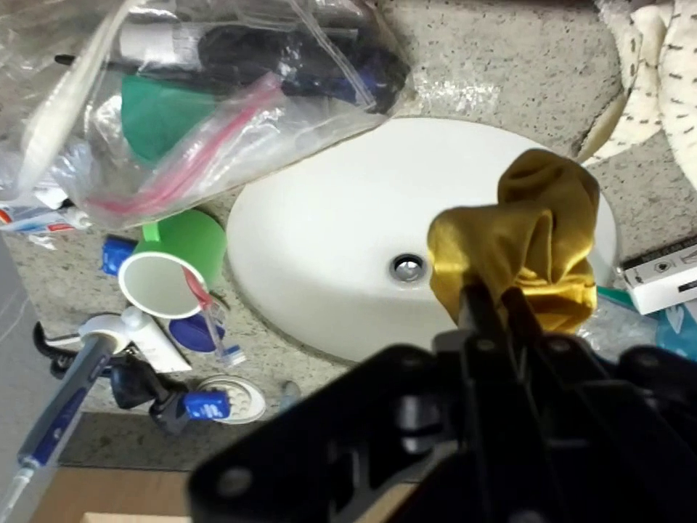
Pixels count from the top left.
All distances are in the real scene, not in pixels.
Question: Give an estimate of the distance between point 80,161 and point 363,303.
Answer: about 40.1 centimetres

Question: Estimate how far from the lens point 290,62 is.
Answer: about 33.3 centimetres

Question: How far apart are point 235,54 and point 649,354 in real space, point to point?
Answer: about 35.9 centimetres

Question: Would you say point 235,54 or point 695,341 is farther from the camera?
Answer: point 695,341

Question: Need depth of point 649,354 from the camera.
Answer: about 11.5 centimetres

Question: For this image, determine the depth of point 80,161.
Answer: about 45.8 centimetres

Question: How far is point 377,118 from me, looking through this camera?
Answer: about 40.7 centimetres

Question: What is the distance between the camera and point 363,303?
Answer: about 74.7 centimetres

